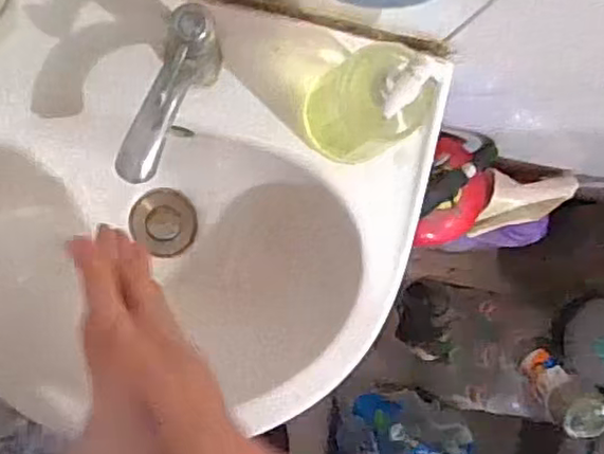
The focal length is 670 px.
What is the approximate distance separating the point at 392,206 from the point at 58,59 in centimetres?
28.9

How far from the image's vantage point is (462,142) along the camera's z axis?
2.783 feet

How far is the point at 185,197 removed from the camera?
2.090ft

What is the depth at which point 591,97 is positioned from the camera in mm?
834

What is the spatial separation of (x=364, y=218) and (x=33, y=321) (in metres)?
0.291

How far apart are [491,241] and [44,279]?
650 mm

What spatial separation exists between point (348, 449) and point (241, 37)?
0.784 meters

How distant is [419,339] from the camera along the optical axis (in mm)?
1161

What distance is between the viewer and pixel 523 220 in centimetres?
94.9

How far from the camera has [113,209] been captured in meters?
0.624

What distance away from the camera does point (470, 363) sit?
1.117m

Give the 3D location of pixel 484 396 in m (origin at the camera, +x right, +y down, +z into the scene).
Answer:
(0.292, 0.273, 1.097)

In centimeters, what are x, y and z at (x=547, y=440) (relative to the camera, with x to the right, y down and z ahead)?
(44.9, 39.4, 126.0)

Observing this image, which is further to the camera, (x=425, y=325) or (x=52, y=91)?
(x=425, y=325)

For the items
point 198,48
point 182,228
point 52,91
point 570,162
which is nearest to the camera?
point 198,48

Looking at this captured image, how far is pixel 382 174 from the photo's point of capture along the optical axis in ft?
1.837

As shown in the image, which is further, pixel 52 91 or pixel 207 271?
pixel 207 271

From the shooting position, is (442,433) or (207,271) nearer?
(207,271)

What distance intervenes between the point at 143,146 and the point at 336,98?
5.87 inches

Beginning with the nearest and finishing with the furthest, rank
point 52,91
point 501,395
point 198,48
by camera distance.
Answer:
point 198,48 → point 52,91 → point 501,395

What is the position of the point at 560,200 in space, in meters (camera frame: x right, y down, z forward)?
(0.332, -0.033, 0.912)

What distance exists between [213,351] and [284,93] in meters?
0.267

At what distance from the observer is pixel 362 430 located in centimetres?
112.6
